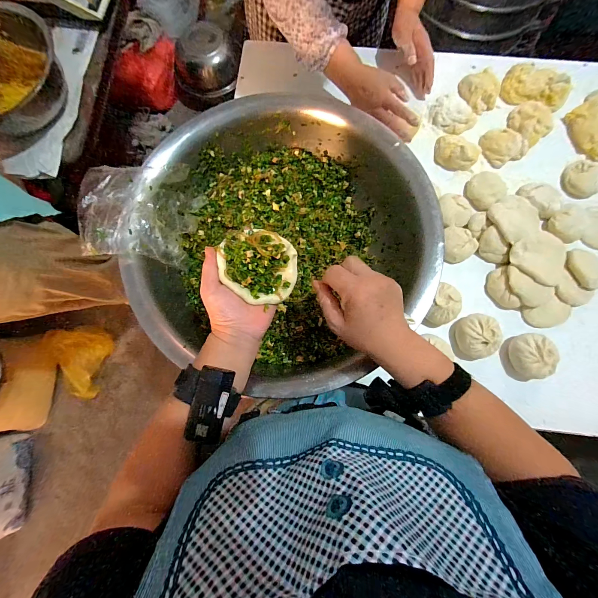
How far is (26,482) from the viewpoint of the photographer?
3.608 feet

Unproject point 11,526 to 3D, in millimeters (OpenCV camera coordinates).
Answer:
(-1103, 872, 1085)

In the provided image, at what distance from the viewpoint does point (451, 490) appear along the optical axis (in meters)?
0.212

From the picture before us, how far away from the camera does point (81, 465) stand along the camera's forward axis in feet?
3.952

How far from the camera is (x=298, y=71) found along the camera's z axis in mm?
643

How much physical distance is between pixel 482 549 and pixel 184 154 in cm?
56.5

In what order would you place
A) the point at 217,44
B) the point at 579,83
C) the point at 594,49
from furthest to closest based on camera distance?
the point at 594,49 > the point at 217,44 > the point at 579,83

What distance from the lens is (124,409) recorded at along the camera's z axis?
1.265 m

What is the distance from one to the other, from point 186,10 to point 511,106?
165.0cm

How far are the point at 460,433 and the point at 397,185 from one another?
0.375 metres

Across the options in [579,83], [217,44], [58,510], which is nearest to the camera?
[579,83]

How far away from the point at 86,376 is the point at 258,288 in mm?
1181

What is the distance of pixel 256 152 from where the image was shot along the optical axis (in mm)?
528

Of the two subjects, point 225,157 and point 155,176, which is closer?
point 155,176

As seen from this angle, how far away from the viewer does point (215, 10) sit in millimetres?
1629

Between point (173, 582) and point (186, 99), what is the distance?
1.889 meters

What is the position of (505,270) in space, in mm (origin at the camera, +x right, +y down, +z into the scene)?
(386, -53, 528)

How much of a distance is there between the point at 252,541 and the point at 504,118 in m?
0.838

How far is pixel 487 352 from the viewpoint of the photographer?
0.488 metres

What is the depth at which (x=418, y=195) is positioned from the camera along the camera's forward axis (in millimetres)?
440

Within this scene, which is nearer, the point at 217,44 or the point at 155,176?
the point at 155,176

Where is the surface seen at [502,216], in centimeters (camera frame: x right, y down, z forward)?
(37.6, -15.3, 52.2)

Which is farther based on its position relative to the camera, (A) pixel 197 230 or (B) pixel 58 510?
(B) pixel 58 510
